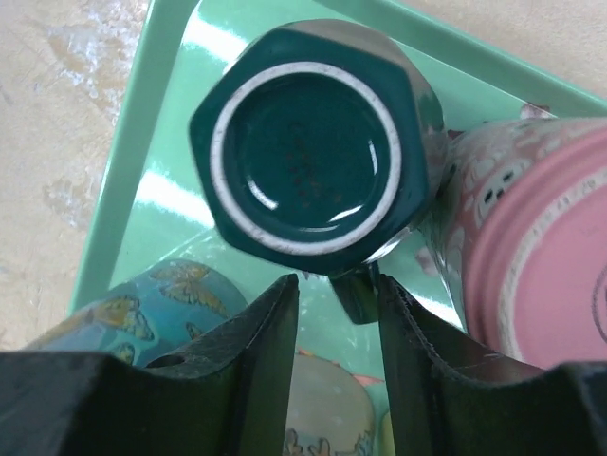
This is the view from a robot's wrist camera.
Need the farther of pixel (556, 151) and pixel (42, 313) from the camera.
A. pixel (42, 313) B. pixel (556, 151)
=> A
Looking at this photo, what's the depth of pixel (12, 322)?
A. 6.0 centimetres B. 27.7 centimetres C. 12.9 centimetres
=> B
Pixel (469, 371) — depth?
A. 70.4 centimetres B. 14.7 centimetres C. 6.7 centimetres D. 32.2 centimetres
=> C
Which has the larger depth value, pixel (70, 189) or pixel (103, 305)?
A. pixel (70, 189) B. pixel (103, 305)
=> A
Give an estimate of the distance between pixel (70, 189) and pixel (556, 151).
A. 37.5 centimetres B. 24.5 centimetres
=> B
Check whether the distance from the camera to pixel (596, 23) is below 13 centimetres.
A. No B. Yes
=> A
